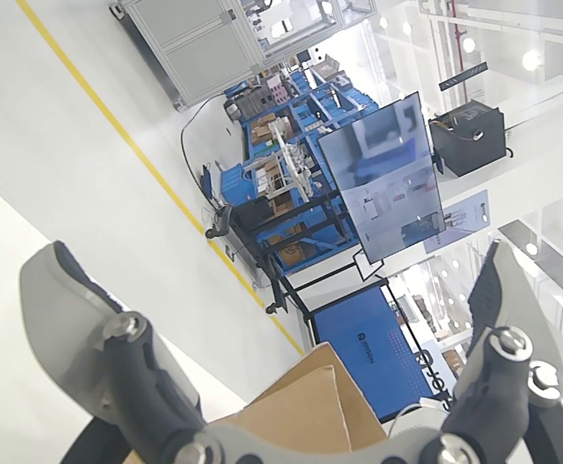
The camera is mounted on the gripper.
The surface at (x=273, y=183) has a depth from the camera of 322.8 centimeters.
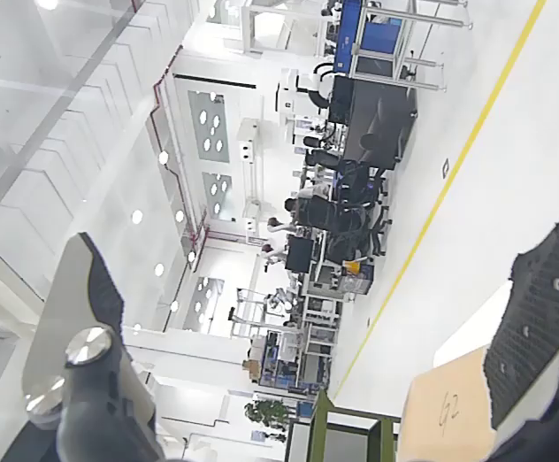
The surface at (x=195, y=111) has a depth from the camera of 576.9 centimeters.
